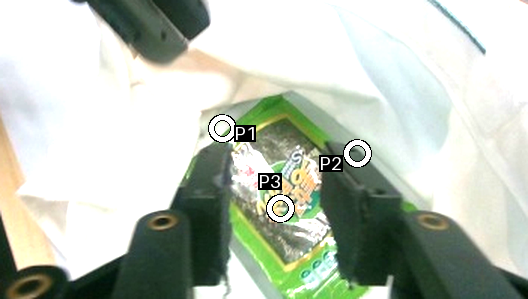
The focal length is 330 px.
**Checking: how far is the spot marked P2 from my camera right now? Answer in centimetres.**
9.8 centimetres

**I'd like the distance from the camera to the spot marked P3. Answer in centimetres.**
23.0 centimetres

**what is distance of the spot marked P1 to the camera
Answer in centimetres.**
28.7 centimetres

